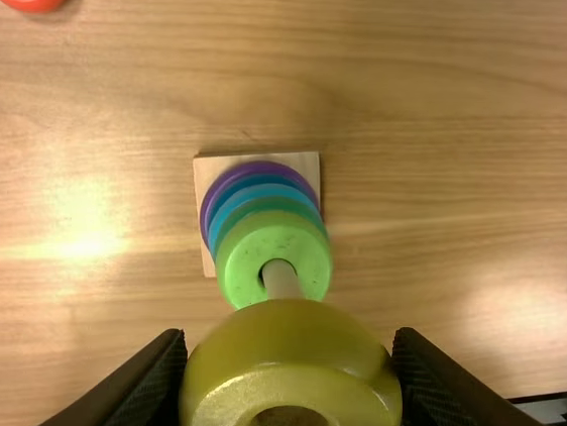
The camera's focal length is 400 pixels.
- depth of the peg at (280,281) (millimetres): 157
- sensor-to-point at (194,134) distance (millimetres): 269
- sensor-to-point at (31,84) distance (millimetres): 247
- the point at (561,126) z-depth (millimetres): 305
